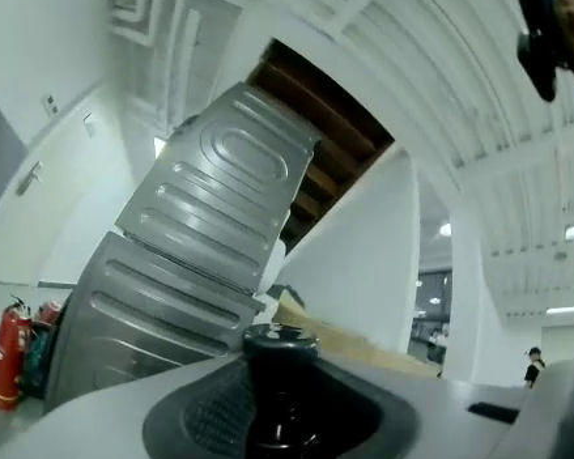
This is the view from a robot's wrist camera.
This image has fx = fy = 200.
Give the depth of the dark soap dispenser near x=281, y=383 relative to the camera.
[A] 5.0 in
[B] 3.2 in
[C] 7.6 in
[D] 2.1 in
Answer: B
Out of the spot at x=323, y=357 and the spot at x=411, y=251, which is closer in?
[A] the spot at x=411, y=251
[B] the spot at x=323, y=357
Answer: B
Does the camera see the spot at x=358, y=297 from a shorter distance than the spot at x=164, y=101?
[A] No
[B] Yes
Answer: B
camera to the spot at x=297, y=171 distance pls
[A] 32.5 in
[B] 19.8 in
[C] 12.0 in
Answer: A
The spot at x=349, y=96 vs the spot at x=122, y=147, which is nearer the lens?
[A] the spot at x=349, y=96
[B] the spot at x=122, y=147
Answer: A
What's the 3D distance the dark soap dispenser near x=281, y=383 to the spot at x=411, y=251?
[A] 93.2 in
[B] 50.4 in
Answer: B
